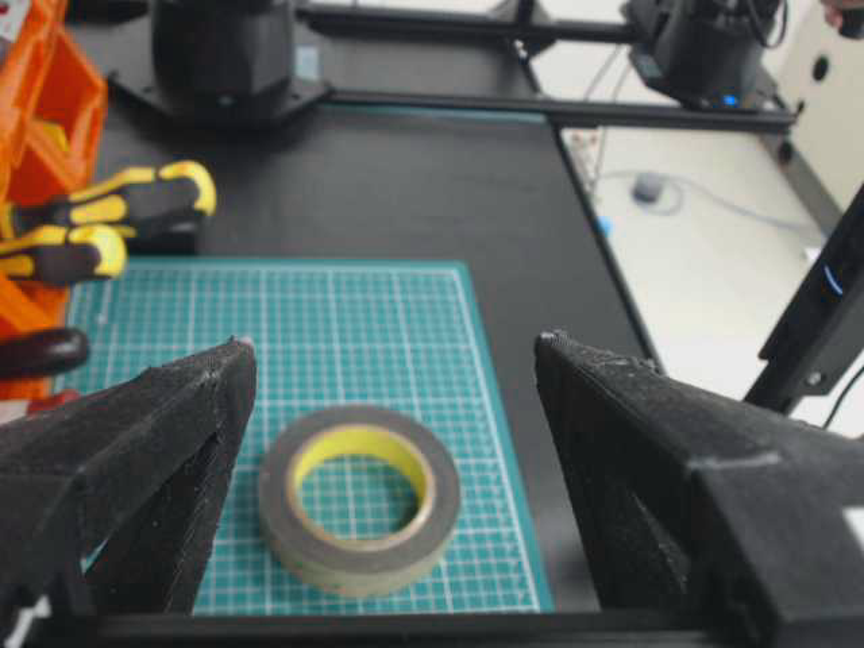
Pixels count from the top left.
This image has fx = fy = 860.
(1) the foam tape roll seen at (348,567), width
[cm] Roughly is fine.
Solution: Probably around 11 centimeters.
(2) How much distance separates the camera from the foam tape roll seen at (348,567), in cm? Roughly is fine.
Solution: Looks like 46 centimeters.
